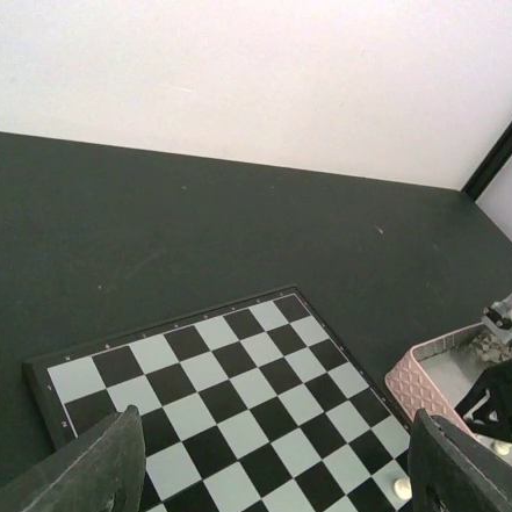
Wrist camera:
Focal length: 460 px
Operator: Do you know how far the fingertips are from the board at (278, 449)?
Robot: 28.2 cm.
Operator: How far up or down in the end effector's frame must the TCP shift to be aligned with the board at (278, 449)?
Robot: Down by 20.4 cm.
